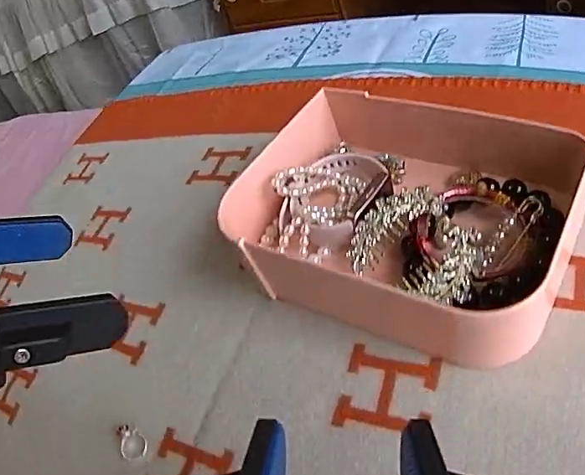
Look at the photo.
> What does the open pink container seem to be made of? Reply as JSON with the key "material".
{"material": "plastic"}
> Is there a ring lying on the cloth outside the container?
Yes, there is.
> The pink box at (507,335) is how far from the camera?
194 millimeters.
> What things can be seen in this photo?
A pink open tray holding pearl strands, a pale watch-like band, sparkly silvery jewelry and dark beads, plus a ring, a patterned cloth and parts of a gripper.
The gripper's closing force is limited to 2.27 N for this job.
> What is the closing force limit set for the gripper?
The gripper's closing force is limited to 2.27 N.
